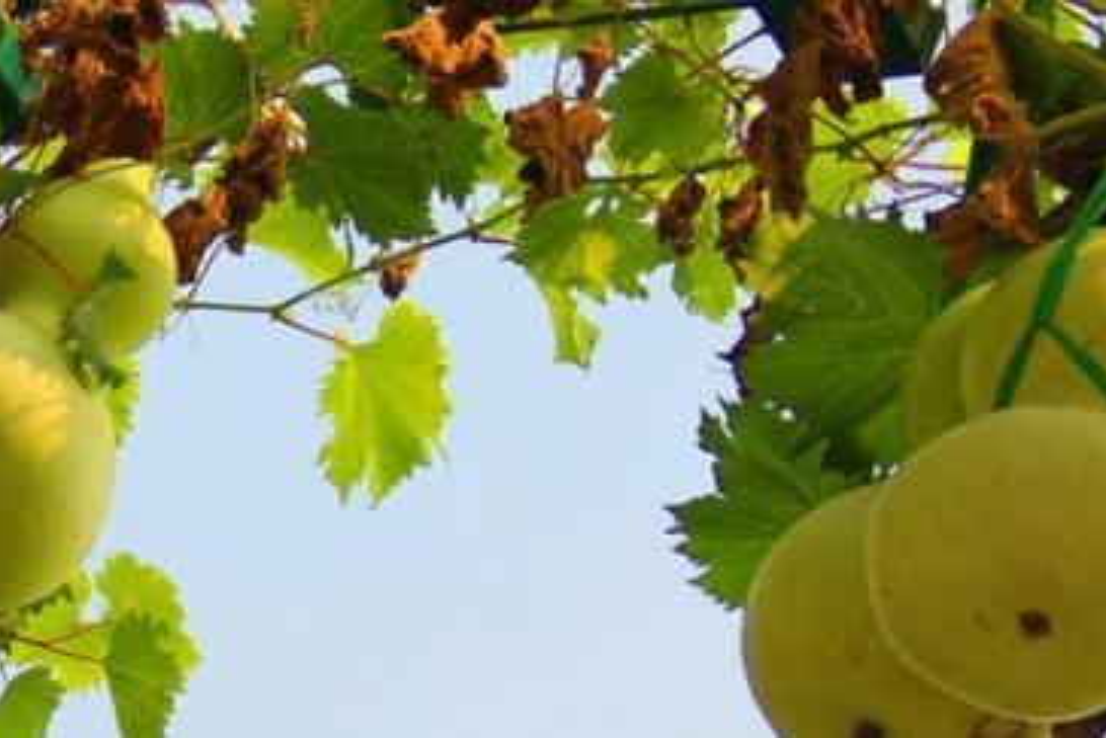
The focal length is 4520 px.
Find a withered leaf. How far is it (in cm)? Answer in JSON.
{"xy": [232, 195], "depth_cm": 249.7}
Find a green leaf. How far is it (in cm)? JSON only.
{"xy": [843, 320], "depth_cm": 210.5}
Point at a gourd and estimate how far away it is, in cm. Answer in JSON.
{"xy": [1040, 560], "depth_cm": 174.8}
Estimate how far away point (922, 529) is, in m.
1.770
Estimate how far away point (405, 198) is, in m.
2.527
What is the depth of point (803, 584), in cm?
188.7
